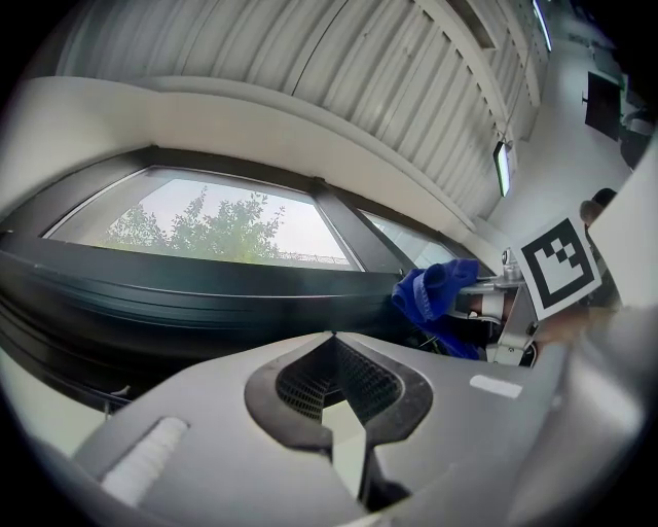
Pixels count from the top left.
Query: Could you figure out which of the cloth located at (437,293) and pixel (257,166) is farther away? Tell me briefly.
Result: Pixel (257,166), I'd say.
Query: Estimate the camera's range to pixel (447,308). Answer in m. Tell me briefly.
Result: About 0.135 meters from the camera.
Query: Pixel (447,308) is how far from the cloth located at (437,293)? Answer in m. Tell me briefly.
Result: Around 0.019 meters, point to point.
